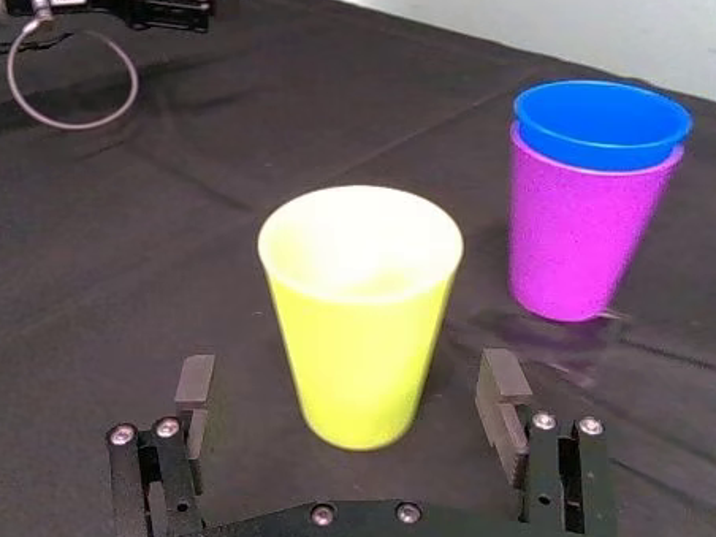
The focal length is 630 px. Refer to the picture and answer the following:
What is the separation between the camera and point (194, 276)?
1.028 feet

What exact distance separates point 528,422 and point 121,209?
281mm

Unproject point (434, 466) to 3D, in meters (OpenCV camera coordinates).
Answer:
(0.027, 0.071, 0.229)

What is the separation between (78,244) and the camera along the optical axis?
0.335m

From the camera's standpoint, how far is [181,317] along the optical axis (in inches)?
11.39

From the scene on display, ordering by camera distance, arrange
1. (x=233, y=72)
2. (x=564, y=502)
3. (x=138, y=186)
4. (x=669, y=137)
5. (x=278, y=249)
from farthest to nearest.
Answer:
(x=233, y=72), (x=138, y=186), (x=669, y=137), (x=278, y=249), (x=564, y=502)

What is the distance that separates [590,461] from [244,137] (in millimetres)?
345

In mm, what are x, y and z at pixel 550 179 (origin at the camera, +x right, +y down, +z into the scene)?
(72, -34, 241)

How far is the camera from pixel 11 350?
270 mm

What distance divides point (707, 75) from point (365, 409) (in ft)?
2.295

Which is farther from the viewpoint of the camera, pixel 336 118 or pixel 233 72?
pixel 233 72

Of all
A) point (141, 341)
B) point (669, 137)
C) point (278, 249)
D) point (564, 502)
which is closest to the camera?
point (564, 502)

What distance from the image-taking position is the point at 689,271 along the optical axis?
0.320m

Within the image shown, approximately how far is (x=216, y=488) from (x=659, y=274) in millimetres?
233

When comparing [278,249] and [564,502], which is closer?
[564,502]

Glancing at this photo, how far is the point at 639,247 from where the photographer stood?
33.6 centimetres

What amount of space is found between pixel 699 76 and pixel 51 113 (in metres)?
0.690

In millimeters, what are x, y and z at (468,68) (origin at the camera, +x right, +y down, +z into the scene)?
(94, -172, 540)

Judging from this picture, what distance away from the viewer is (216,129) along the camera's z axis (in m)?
0.448

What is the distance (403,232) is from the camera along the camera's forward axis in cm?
22.5

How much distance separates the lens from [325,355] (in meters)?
0.196

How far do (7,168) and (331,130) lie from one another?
0.738 ft

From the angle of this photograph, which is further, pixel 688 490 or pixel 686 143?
pixel 686 143
